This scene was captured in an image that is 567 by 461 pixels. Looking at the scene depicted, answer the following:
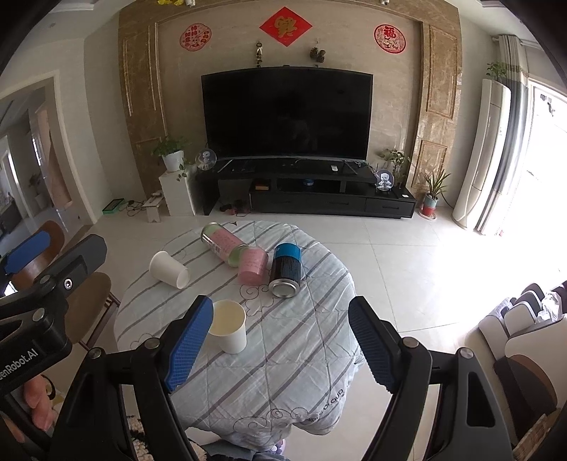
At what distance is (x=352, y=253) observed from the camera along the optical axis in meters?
1.583

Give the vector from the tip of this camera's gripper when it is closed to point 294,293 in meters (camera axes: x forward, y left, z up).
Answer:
(0.310, -0.030, -0.065)

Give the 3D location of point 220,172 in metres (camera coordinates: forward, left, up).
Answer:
(1.787, 0.508, 0.609)

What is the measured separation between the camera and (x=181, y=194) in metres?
1.864

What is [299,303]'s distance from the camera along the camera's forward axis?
44.4cm

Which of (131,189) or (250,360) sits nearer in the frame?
(250,360)

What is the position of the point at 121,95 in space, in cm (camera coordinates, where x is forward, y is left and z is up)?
(151.2, 175.3, 163.9)

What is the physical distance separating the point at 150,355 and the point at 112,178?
3.194m

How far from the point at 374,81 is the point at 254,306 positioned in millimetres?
2062

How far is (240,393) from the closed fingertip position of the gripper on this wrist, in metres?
0.284

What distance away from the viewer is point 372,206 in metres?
1.847

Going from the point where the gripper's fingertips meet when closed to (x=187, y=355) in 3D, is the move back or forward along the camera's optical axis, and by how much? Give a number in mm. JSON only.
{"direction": "back", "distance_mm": 46}

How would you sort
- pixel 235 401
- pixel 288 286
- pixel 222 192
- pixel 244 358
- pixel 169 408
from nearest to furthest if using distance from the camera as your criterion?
1. pixel 169 408
2. pixel 235 401
3. pixel 244 358
4. pixel 288 286
5. pixel 222 192

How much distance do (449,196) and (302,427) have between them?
279.6 centimetres

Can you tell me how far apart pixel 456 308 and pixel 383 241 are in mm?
829

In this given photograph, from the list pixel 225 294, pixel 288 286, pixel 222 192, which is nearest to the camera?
pixel 288 286

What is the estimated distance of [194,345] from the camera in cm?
9.1

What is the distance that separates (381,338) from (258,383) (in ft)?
1.040

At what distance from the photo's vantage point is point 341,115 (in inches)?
61.04

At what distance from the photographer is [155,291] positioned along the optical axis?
1.522 ft

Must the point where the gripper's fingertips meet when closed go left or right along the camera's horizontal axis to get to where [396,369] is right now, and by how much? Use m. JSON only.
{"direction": "right", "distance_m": 0.044}

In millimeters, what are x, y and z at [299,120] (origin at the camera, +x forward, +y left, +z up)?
(1623, -166, 1022)

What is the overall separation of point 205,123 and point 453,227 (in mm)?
2790

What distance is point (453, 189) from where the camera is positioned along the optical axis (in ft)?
6.364

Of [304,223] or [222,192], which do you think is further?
[222,192]

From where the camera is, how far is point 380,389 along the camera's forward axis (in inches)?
32.53

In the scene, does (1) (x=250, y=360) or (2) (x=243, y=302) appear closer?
(1) (x=250, y=360)
